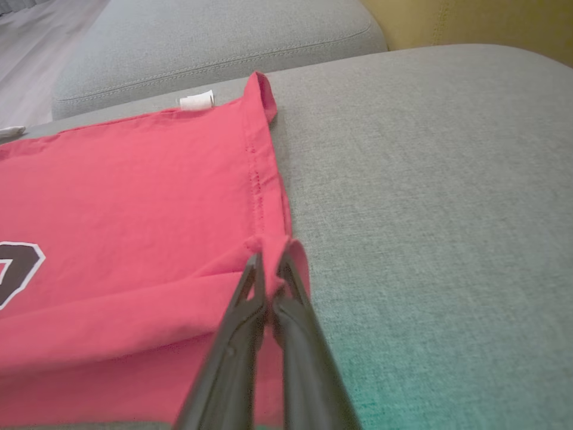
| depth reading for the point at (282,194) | 17 centimetres |
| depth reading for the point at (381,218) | 16 centimetres |
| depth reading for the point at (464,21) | 41 centimetres |
